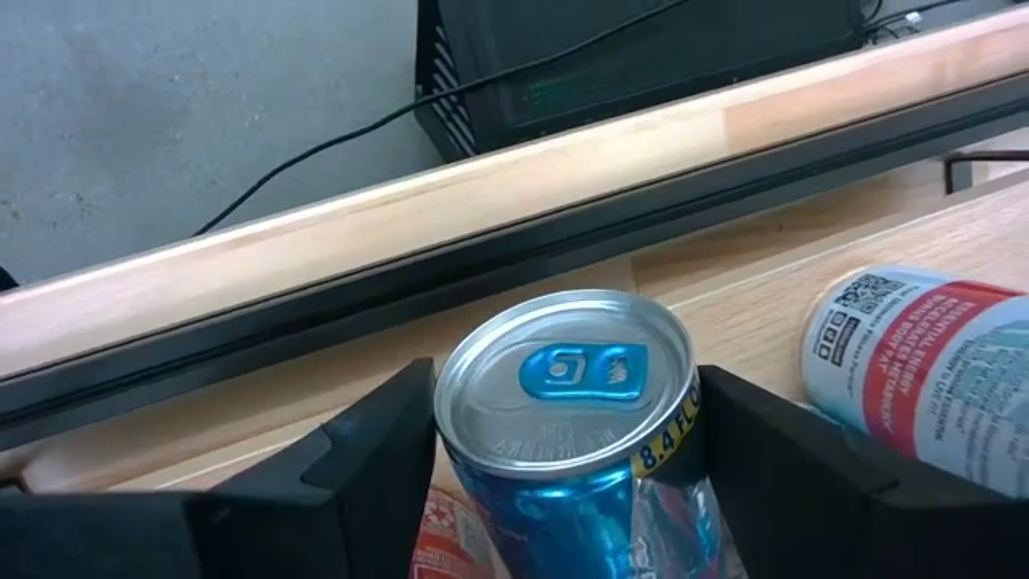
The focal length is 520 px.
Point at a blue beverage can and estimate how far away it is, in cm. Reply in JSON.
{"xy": [566, 402], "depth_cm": 9.3}
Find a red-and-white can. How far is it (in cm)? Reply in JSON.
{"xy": [917, 338], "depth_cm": 13.7}
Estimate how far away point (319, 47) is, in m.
0.882
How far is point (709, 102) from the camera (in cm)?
19.4
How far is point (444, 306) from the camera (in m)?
0.173
